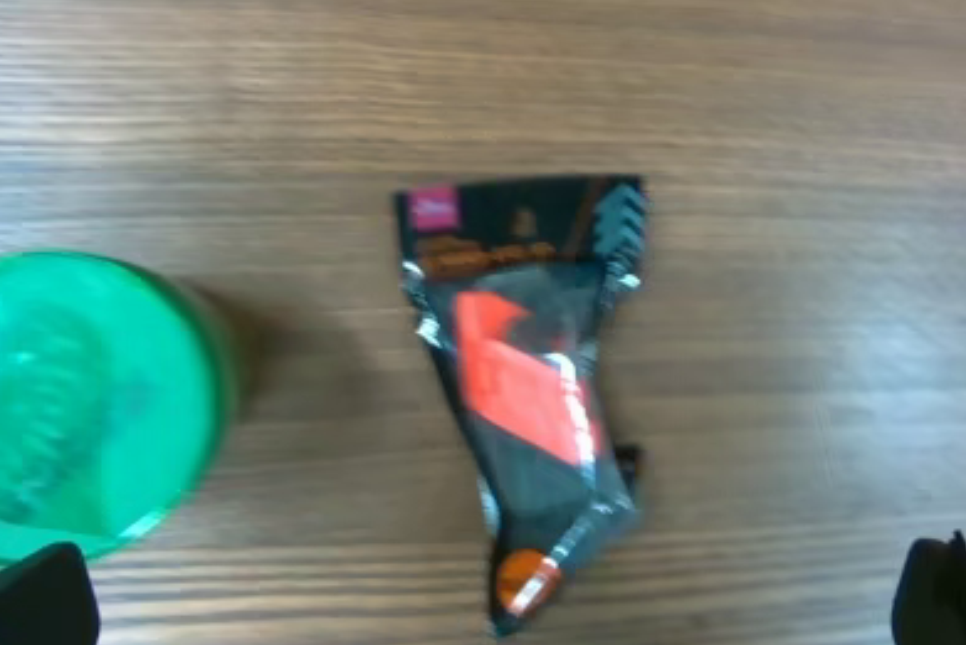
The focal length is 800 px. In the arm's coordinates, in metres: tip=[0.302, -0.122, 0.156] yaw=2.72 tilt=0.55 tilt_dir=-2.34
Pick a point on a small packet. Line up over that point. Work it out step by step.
Small packet: pixel (522, 250)
Spot straight below the gripper: (385, 438)
Offset right in the picture ~ 0.041 m
Offset up in the picture ~ 0.060 m
Picture right, in the arm's axes = (cos(yaw), sin(yaw)) = (cos(2.72), sin(2.72)) = (-0.912, 0.409)
Picture up, in the arm's axes = (-sin(yaw), cos(yaw)) = (-0.409, -0.912)
Move = offset right * picture right + offset up * picture up = 0.041 * (-0.912, 0.409) + 0.060 * (-0.409, -0.912) = (-0.062, -0.038) m
New position = tip + move = (0.302, -0.122) + (-0.062, -0.038) = (0.240, -0.160) m
Length of the move = sqrt((-0.062)**2 + (-0.038)**2) = 0.073 m
Lined up before the move (within 0.02 m)? 0.073 >= 0.02, so no
